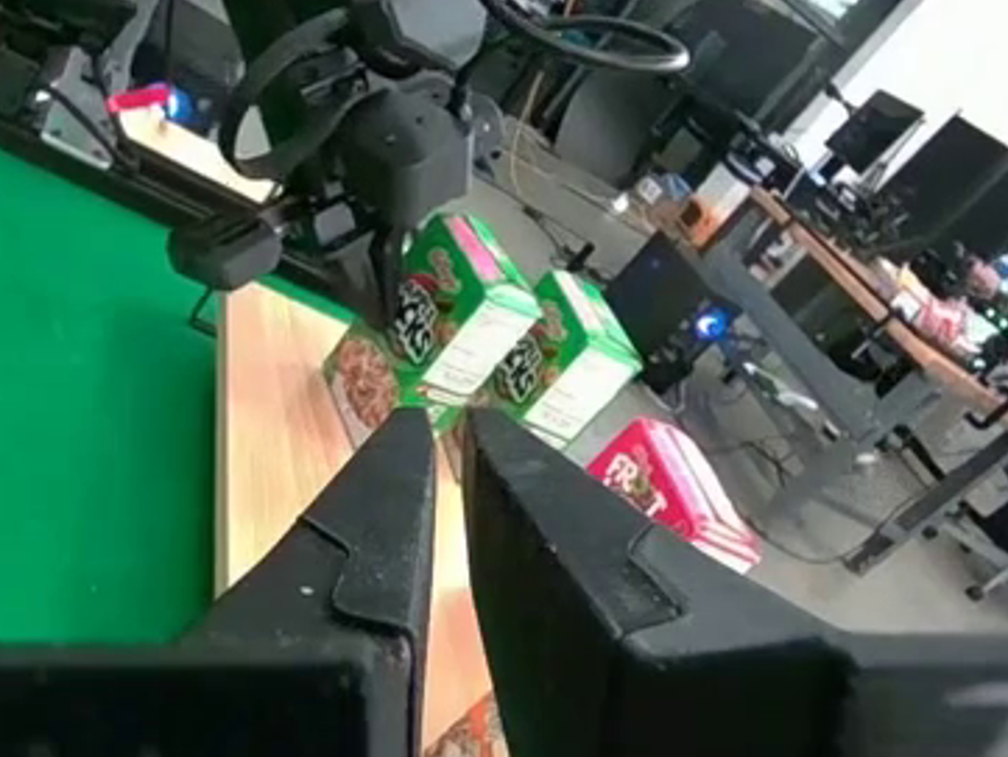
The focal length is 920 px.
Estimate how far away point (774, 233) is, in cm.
367.3
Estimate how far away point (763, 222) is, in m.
3.741
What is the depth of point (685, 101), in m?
4.979
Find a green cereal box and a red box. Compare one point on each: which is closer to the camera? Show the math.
Green cereal box: pixel (423, 364), depth ≈ 47.9 cm
Red box: pixel (651, 465), depth ≈ 41.5 cm
Comparison: 41.5 < 47.9
Closer: red box
